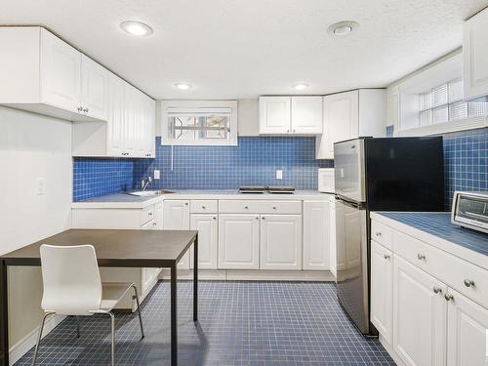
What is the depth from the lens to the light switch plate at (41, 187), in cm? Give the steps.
Edge pixels: (40, 177), (40, 195)
Actual size across the line of sight ≈ 13.2 cm
Size in the image = 195 - 177 = 18 px
Focal length ≈ 300 px
Depth = focal length · actual size / size in the image = 300 · 13.2 / 18 = 220.0 cm
